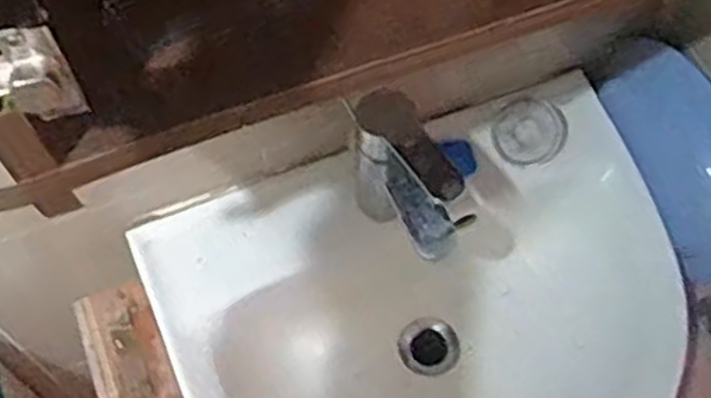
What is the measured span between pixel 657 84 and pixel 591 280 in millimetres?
195

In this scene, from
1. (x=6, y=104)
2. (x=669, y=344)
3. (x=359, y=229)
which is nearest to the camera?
(x=6, y=104)

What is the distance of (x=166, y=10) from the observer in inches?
21.19

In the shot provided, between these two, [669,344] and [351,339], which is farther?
[351,339]

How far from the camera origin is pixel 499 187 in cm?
80.5

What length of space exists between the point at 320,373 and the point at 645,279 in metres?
0.32

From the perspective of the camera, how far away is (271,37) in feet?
1.82

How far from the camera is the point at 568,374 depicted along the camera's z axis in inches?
30.76

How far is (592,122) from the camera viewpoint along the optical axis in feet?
2.72

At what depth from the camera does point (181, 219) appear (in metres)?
0.79

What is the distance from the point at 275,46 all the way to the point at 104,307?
1.367 ft

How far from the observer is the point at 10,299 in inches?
36.20

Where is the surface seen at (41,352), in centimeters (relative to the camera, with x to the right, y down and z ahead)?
(-34.1, 16.7, 93.4)

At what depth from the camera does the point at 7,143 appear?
438mm

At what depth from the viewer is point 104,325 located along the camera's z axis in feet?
2.79

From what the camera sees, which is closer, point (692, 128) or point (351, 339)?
point (692, 128)

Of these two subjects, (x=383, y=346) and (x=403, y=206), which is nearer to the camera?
(x=403, y=206)

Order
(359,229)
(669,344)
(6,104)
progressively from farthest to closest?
1. (359,229)
2. (669,344)
3. (6,104)

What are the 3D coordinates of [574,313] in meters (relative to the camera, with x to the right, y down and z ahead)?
(0.210, 0.110, 0.802)

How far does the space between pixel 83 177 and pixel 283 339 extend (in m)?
0.39

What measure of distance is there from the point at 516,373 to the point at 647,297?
0.14 metres

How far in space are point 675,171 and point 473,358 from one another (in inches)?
10.37

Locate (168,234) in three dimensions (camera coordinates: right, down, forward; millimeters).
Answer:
(-171, 33, 786)
